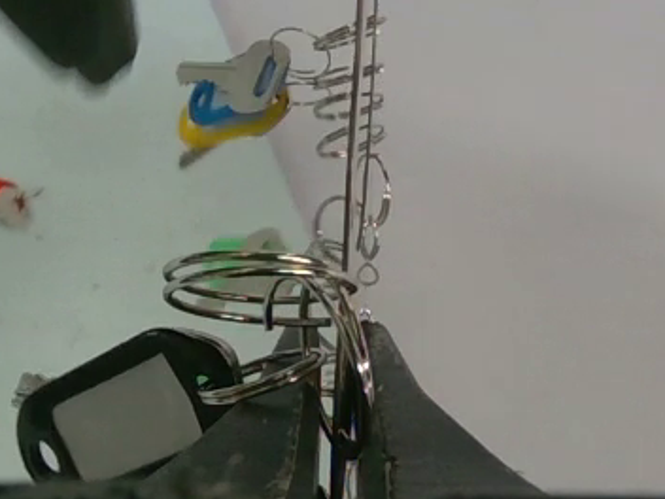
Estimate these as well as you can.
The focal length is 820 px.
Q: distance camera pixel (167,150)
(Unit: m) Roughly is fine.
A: Around 0.62 meters.
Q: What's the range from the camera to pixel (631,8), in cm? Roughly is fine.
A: Around 57 centimeters.
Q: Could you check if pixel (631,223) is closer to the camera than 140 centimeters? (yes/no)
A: Yes.
